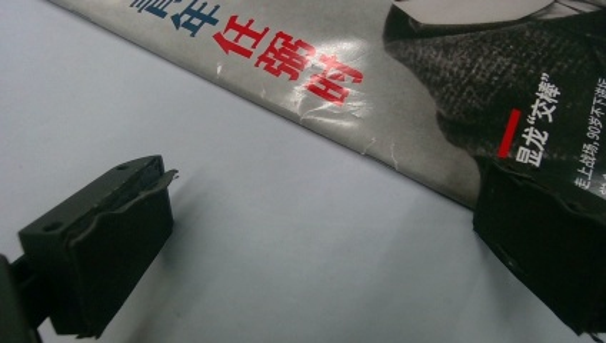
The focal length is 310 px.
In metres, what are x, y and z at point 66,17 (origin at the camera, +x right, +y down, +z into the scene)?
(-0.099, -0.064, 0.129)

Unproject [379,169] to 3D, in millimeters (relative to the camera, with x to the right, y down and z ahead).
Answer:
(26, -1, 106)

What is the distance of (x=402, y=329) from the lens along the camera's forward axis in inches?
3.43

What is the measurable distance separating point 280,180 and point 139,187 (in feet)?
0.140

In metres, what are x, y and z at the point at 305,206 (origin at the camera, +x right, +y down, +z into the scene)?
(0.001, 0.011, 0.100)

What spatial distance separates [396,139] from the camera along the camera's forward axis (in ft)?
0.359

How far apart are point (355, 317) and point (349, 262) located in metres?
0.015

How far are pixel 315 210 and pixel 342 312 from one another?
0.031m

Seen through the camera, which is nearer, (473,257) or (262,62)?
(473,257)

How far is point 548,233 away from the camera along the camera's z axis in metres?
0.067

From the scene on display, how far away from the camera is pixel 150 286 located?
8.3cm

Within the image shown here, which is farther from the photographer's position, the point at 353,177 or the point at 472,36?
the point at 472,36

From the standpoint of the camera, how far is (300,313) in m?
0.088

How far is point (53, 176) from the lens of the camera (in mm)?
103

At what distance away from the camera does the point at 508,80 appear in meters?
0.118

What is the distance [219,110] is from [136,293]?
2.54 inches

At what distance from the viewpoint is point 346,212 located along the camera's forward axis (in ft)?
0.327

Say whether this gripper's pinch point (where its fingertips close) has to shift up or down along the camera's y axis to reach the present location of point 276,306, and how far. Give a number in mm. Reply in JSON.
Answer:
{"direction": "down", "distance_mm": 37}

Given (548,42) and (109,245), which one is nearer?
(109,245)

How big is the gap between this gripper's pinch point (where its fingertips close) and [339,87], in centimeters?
3.3

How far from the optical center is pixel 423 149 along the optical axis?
0.108m

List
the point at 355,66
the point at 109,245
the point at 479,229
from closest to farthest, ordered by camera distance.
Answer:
the point at 109,245
the point at 479,229
the point at 355,66

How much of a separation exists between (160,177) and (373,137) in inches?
2.74

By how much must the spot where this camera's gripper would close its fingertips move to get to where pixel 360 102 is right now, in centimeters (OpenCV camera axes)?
(1.1, -2.7, 0.2)

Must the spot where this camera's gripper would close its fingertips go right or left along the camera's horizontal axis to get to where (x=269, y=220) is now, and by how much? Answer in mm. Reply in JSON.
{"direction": "left", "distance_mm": 20}

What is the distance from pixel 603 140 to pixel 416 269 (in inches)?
3.29

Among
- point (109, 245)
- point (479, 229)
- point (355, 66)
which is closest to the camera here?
point (109, 245)
